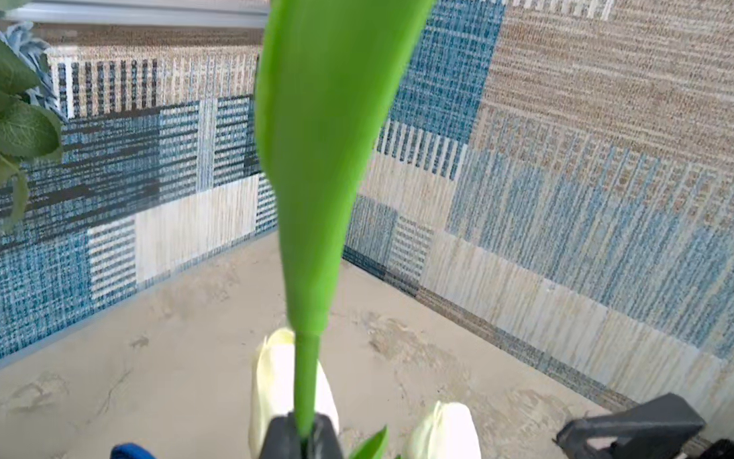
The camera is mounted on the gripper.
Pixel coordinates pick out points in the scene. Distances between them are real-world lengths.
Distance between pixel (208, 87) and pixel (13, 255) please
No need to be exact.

33 cm.

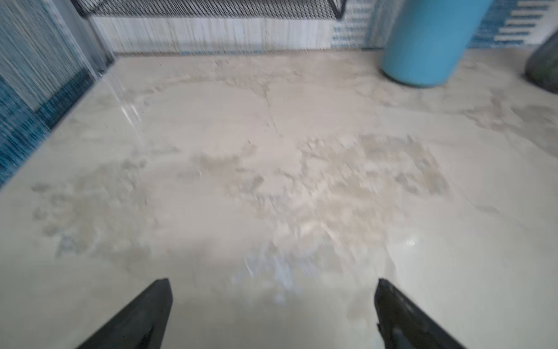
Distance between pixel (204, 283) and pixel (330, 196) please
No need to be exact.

12 cm.

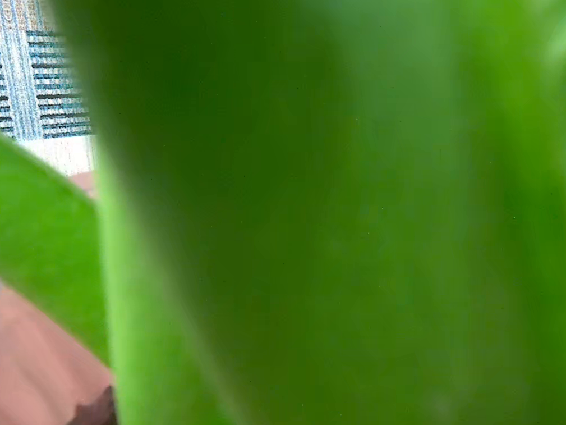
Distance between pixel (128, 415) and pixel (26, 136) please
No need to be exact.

63 cm.

